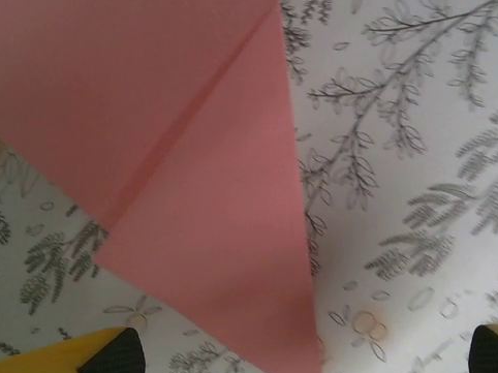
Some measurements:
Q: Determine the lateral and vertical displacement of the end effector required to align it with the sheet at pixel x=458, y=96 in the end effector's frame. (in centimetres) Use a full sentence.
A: The in-plane displacement from the gripper axis to the sheet at pixel x=458, y=96 amounts to 6 cm to the right and 4 cm up.
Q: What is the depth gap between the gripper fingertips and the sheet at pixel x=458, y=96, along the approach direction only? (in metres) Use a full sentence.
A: Measured along the approach axis, the fingertips are short of the sheet at pixel x=458, y=96 by 0.08 m.
